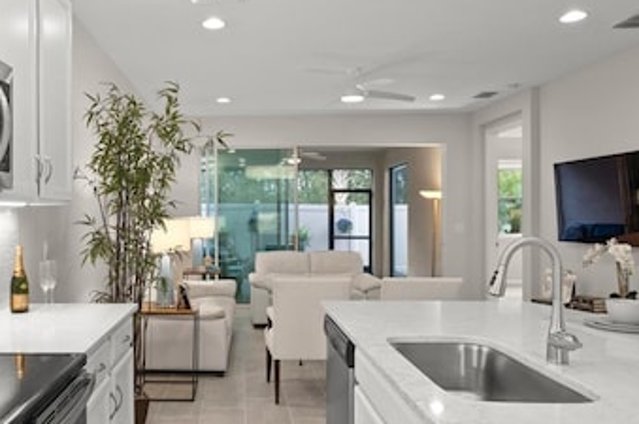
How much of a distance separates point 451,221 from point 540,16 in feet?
13.4

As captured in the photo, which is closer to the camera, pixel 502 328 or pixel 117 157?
pixel 502 328

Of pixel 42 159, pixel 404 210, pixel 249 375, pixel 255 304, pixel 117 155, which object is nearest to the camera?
pixel 42 159

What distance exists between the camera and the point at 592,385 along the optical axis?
1.56 metres

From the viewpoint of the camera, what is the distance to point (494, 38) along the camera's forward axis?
4.65 meters

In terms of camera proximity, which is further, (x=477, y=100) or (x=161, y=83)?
(x=477, y=100)

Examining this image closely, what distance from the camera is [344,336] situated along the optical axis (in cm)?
238

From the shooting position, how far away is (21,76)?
195 centimetres

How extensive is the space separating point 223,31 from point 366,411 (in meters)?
2.93

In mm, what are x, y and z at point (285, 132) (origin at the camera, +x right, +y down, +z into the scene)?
(-490, -1048, 7648)

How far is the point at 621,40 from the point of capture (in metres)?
4.95

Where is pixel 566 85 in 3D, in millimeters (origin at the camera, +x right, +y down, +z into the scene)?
(2324, -1216, 6069)

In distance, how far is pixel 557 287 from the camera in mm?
1815

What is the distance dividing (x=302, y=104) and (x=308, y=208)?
9.51ft

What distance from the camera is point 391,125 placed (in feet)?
25.7

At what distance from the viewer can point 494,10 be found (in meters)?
4.01

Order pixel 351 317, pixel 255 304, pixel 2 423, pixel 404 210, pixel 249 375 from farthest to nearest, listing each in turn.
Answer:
1. pixel 404 210
2. pixel 255 304
3. pixel 249 375
4. pixel 351 317
5. pixel 2 423

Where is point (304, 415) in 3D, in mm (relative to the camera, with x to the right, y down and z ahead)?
(-121, 1389, 3893)

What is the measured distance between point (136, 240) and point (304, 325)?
1.54 meters

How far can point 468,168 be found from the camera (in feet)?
26.2

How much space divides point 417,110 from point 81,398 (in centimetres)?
668

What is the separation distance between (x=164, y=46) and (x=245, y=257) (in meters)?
3.99
